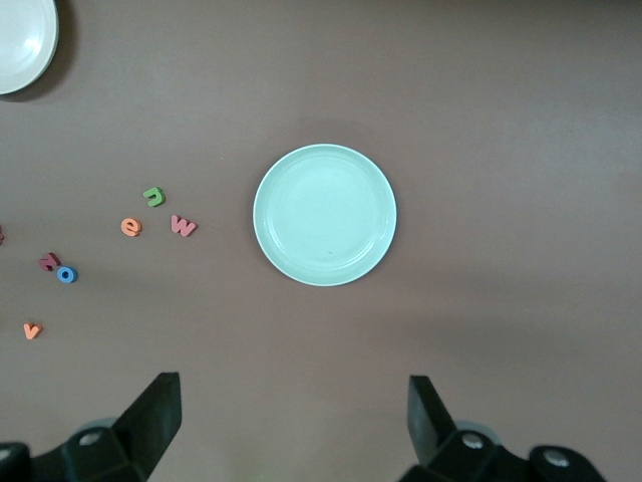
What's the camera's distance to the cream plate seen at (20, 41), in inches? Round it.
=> 21 inches
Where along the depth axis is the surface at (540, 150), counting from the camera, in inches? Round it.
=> 21 inches
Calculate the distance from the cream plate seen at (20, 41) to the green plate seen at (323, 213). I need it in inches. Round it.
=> 19 inches
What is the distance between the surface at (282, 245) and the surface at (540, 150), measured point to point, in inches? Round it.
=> 15 inches
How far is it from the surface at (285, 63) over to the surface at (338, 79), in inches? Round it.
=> 3 inches
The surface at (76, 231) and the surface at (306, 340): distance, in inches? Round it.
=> 15 inches
